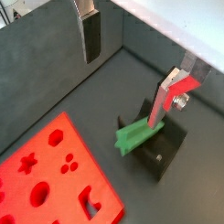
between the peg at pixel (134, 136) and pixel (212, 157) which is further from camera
Pixel (212, 157)
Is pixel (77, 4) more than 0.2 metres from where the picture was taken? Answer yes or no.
No
